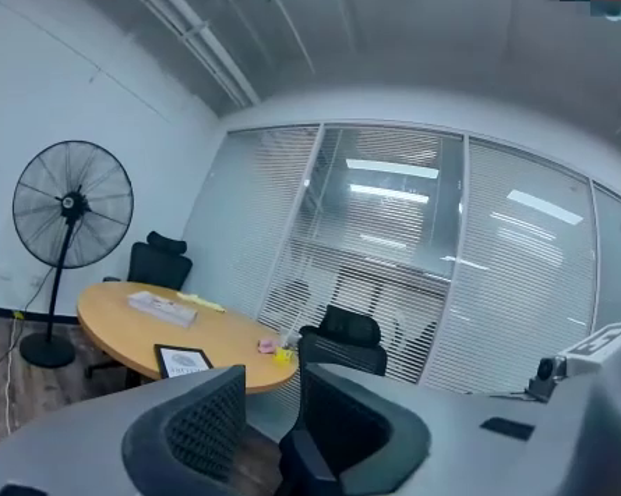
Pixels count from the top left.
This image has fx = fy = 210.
Question: Which is farther away in this picture, the tabletop at 127,319 or the office chair at 345,329?
Answer: office chair

Question: Of the two, the point at 113,362 and the point at 173,188, which one is farther back?
Answer: point at 173,188

Question: i need the depth for the point at 274,259
I need it in feet. Digits only.
Answer: 4.8

Question: So how far is the tabletop at 127,319 from the office chair at 345,329 (feet)? Digits only.
Answer: 3.1

